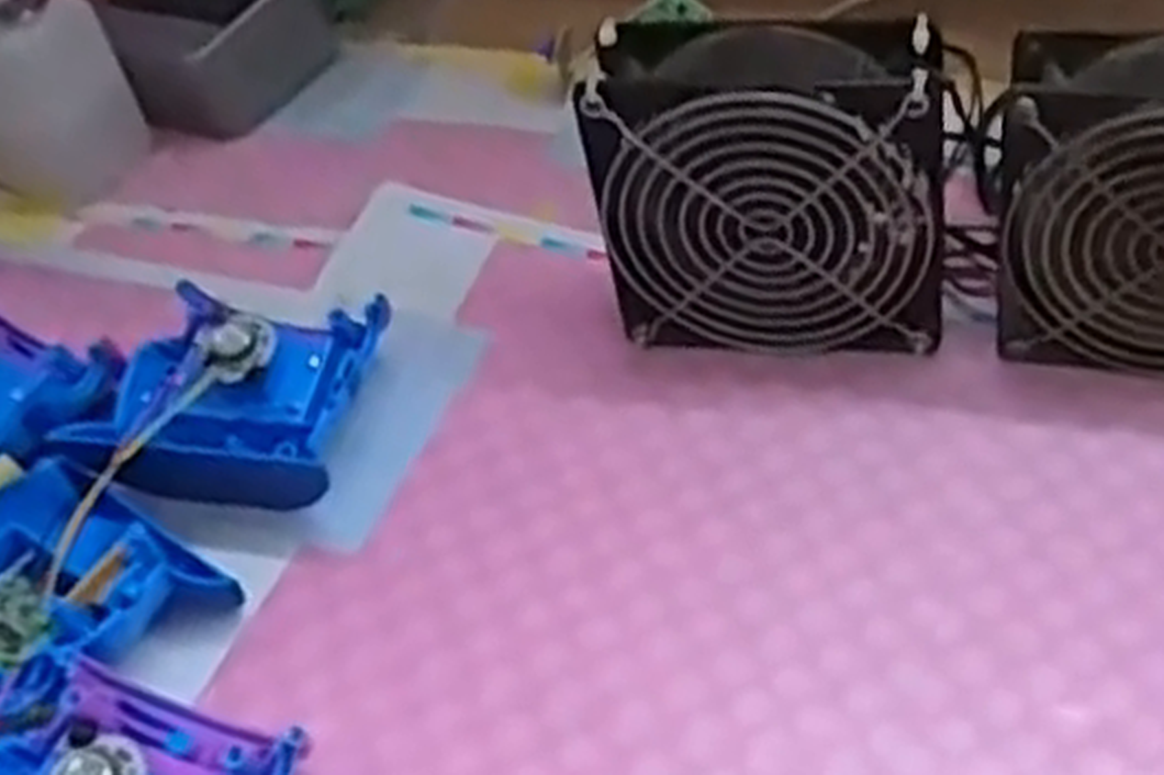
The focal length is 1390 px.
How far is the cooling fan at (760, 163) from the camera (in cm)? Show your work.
Edges: (589, 176), (946, 176)
Actual size ≈ 12.7 cm
Apparent size = 946 - 589 = 357 px
Distance = focal length * actual size / apparent size = 1390 * 12.7 / 357 = 49.4 cm
